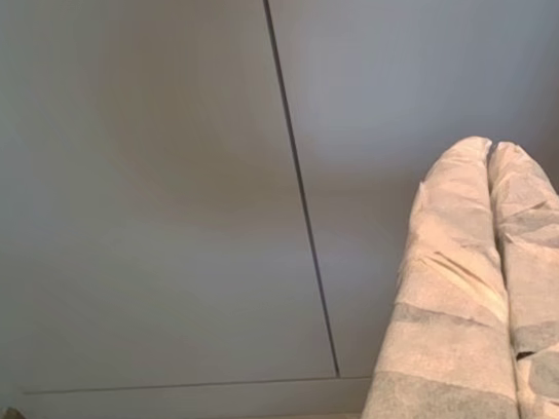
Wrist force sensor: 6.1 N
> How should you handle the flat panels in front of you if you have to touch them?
Press or pull gently near an edge so you don't scratch or dent the smooth surface.
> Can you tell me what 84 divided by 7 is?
It is 12.
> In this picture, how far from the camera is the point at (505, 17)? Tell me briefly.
The estimated depth of the point at (505, 17) from the camera is 54.2 cm.
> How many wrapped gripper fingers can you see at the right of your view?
There are two wrapped gripper fingers.
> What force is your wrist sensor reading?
6.1 N
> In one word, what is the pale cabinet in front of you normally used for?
Storage
